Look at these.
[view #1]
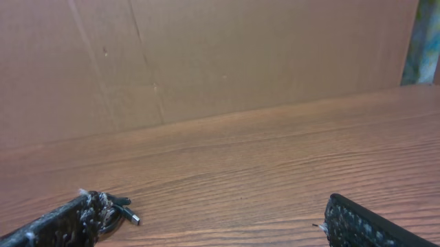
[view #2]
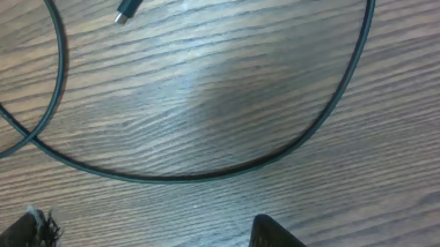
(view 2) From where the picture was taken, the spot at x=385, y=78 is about 24 cm away.
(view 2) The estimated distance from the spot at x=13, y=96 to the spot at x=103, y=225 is 11 cm.
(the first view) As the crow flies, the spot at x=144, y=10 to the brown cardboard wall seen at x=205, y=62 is 19 cm.
